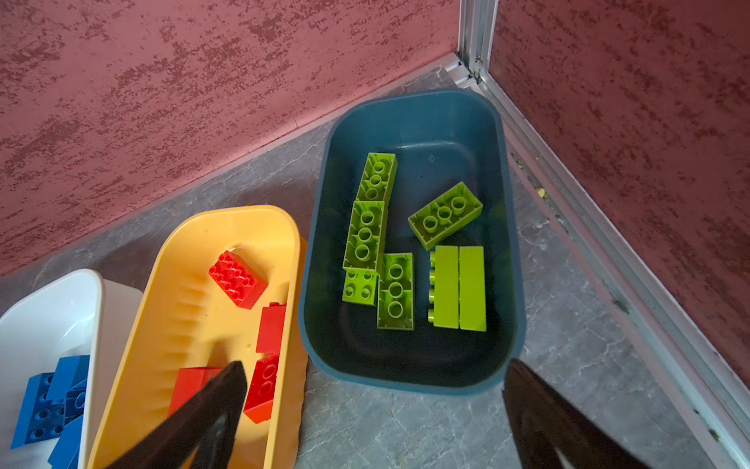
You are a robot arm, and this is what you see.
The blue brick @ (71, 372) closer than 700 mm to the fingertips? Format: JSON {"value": true}
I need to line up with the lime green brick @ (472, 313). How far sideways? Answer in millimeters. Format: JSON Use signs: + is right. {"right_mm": 83}
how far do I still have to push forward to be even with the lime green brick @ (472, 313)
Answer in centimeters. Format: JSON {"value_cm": 9}
